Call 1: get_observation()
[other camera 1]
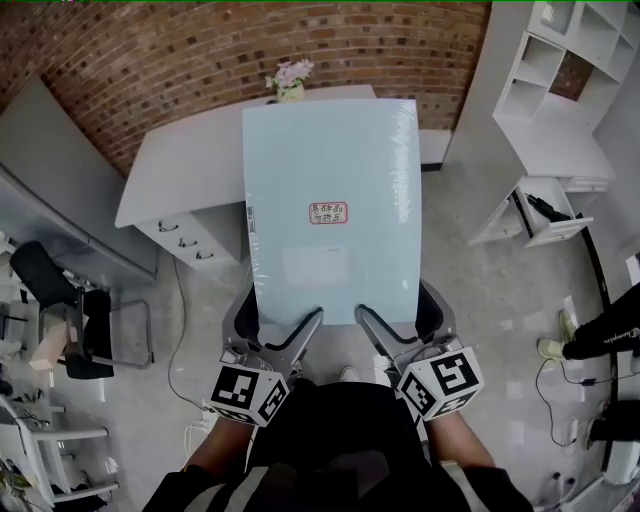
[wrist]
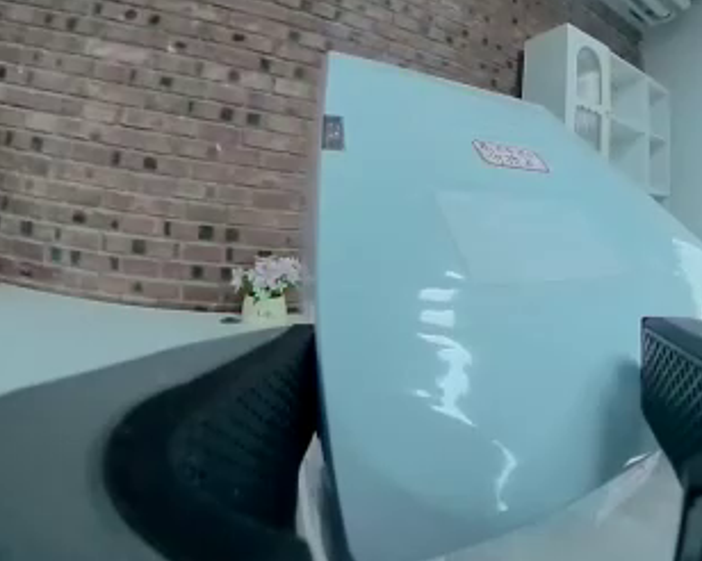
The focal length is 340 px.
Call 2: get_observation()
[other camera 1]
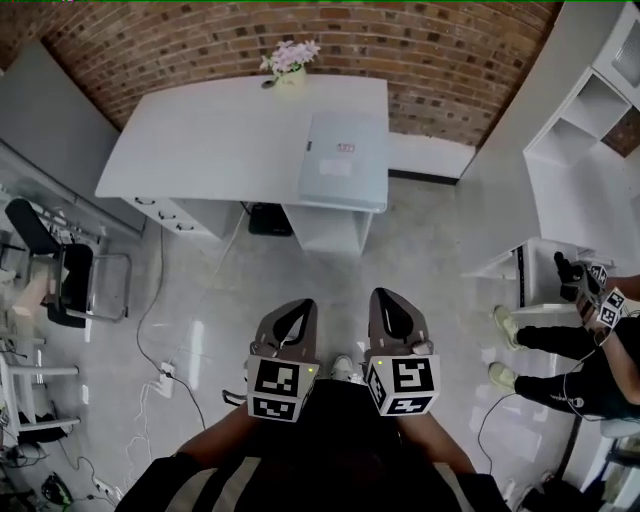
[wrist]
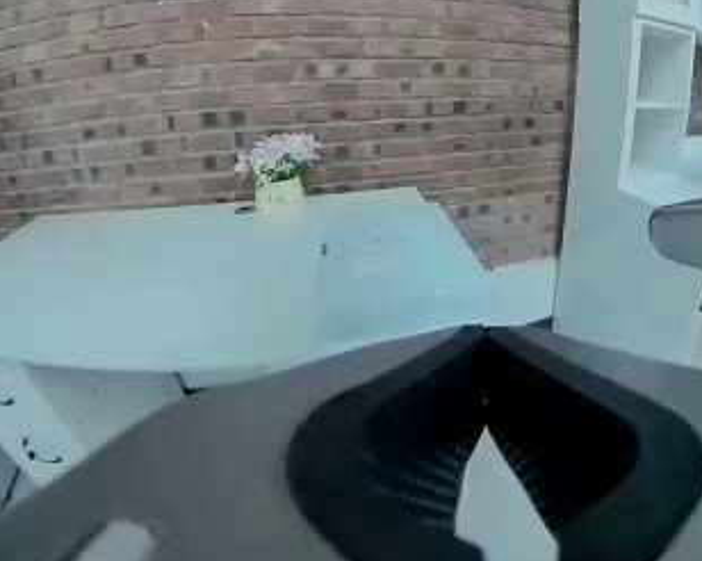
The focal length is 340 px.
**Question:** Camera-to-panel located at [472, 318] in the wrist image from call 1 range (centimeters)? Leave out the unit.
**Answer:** 10.8

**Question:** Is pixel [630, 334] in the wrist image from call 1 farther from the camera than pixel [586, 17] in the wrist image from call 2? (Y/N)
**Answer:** N.

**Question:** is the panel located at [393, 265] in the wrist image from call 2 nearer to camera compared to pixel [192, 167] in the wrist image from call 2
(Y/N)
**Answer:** Y.

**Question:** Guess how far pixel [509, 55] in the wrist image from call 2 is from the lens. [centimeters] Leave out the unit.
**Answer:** 79.4

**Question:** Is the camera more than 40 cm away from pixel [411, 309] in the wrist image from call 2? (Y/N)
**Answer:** Y.

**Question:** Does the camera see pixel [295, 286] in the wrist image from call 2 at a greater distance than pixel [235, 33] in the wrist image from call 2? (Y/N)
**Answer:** N.

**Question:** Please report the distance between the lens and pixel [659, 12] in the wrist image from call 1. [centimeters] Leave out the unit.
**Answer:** 106.6

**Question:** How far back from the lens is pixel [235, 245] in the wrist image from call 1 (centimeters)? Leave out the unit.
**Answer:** 108.9

